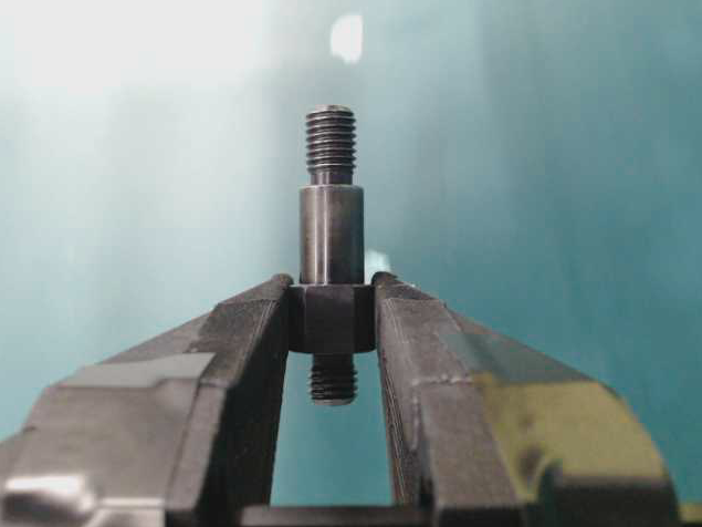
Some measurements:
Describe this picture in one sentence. A dark grey metal shaft with threaded ends is gripped between two dark jaws, with a blurry blue-green surface behind it.
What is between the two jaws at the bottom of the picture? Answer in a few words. A dark metal shaft with threaded ends
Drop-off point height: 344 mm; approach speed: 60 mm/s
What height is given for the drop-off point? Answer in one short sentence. The drop-off point height is 344 mm.
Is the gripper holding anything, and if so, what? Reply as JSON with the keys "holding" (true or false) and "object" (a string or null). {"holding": true, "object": "dark grey metal shaft with threaded ends"}
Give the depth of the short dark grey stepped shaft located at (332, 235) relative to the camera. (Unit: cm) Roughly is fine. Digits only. 15
